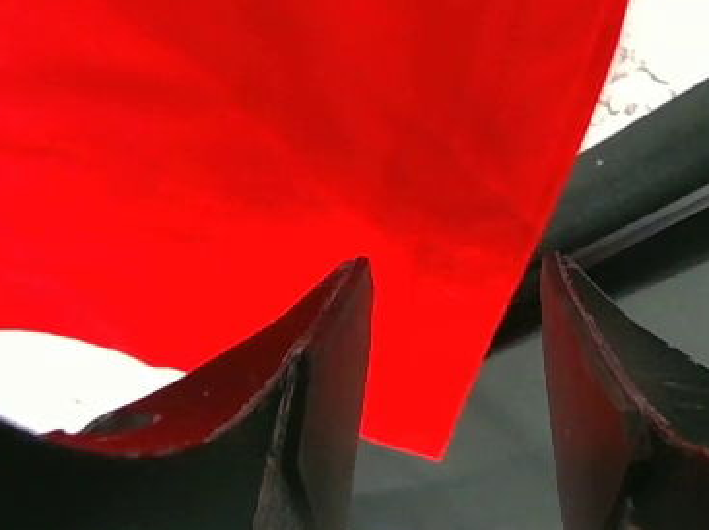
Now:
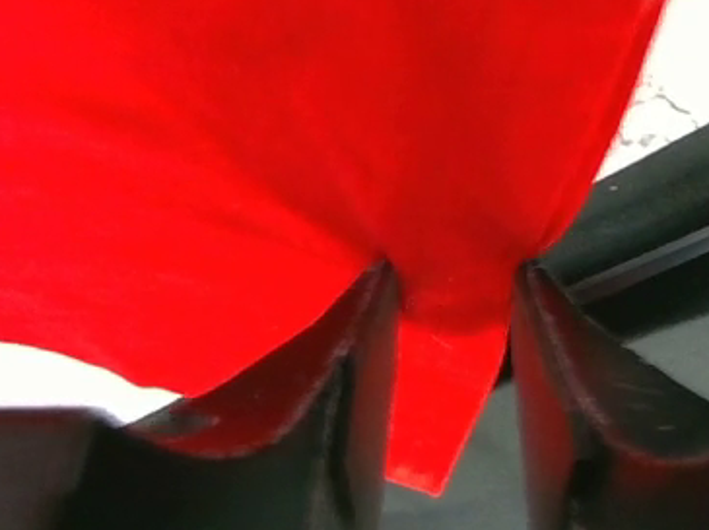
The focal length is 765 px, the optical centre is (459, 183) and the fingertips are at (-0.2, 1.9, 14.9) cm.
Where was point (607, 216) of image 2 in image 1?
[594, 189]
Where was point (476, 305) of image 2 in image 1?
[472, 279]
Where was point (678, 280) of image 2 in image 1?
[659, 242]
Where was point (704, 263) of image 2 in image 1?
[683, 226]
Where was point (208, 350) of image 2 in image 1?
[217, 328]
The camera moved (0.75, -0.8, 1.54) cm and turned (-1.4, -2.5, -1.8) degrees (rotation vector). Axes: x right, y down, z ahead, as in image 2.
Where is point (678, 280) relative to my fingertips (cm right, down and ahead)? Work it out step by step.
Same point in image 1: (659, 242)
Lens distortion: small
Without the rotation = (659, 242) rotated by (1.4, 2.5, 1.8) degrees = (693, 231)
Parallax in y = 231 - 280 = -49 px
Pixels from centre = 231 - 183 = 48 px
Depth = (focal length * move down - pixels from centre * move ahead) / parallax = (765 * (-0.8) - 48 * 1.54) / (-49) = (-612 - 73.92) / (-49) = -685.92 / (-49) = 14.0 cm
Right of the camera = (x - centre x) * depth / focal length = (678 - 459) * 14.0 / 765 = 4.0 cm
Down from the camera = (y - centre y) * depth / focal length = (280 - 183) * 14.0 / 765 = 1.8 cm
Offset = (right, down, depth) - fingertips = (4.0, 1.8, 14.0) - (-0.2, 1.9, 14.9) = (4.2, -0.1, -0.9) cm
Would the fingertips close on that exact spot? maybe
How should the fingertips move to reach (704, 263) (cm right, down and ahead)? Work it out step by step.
Same point in image 1: (683, 226)
Lens distortion: small
Without the rotation = (683, 226) rotated by (1.4, 2.5, 1.8) degrees = (718, 215)
Parallax in y = 215 - 263 = -48 px
Pixels from centre = 215 - 183 = 32 px
Depth = (focal length * move down - pixels from centre * move ahead) / parallax = (765 * (-0.8) - 32 * 1.54) / (-48) = (-612 - 49.28) / (-48) = -661.28 / (-48) = 13.8 cm
Right of the camera = (x - centre x) * depth / focal length = (704 - 459) * 13.8 / 765 = 4.4 cm
Down from the camera = (y - centre y) * depth / focal length = (263 - 183) * 13.8 / 765 = 1.4 cm
Offset = (right, down, depth) - fingertips = (4.4, 1.4, 13.8) - (-0.2, 1.9, 14.9) = (4.6, -0.5, -1.1) cm
Would the fingertips close on that exact spot? maybe
